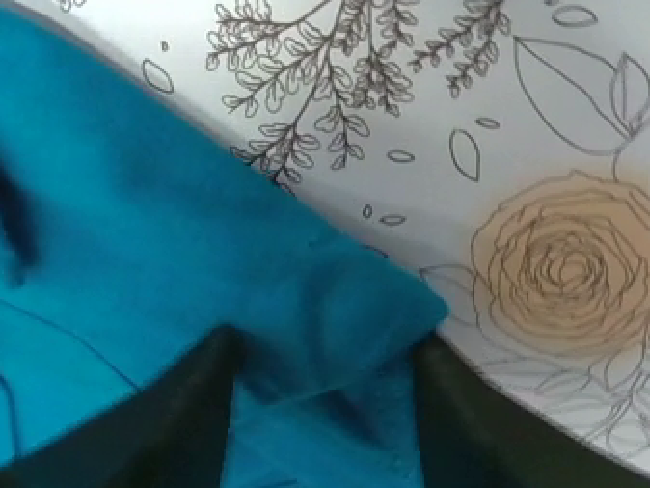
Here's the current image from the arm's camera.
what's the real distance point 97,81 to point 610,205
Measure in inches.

3.6

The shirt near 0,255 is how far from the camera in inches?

5.5

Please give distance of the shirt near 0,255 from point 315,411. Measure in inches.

2.7

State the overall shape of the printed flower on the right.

The printed flower is roughly round, with layered, wavy petals.

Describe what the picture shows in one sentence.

Two dark gripper fingers are at a fold of blue fabric lying on a white surface printed with line-drawn leaves and a peach-coloured flower.

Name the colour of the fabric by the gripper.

Bright blue, slightly teal

